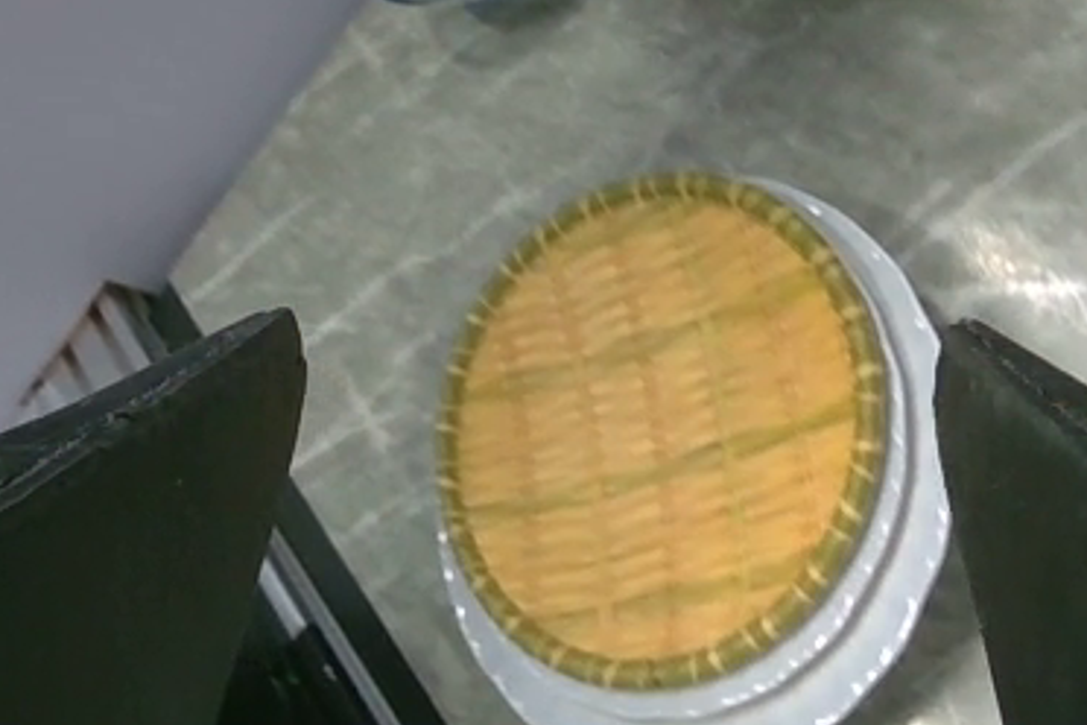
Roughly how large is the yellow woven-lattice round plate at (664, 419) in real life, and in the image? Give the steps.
Physical size ≈ 17.6 cm
Edge pixels: (663, 176), (663, 688)
Size in the image = 688 − 176 = 512 px
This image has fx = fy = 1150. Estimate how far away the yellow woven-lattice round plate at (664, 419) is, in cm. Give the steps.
Depth = focal length × physical size ÷ size in the image = 1150 × 17.6 ÷ 512 = 39.5 cm
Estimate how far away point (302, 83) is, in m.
0.686
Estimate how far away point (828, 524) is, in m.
0.358
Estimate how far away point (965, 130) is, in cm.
43.2
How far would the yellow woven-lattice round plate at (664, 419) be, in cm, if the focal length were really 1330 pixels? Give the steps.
Depth = focal length × physical size ÷ size in the image = 1330 × 17.6 ÷ 512 = 45.7 cm
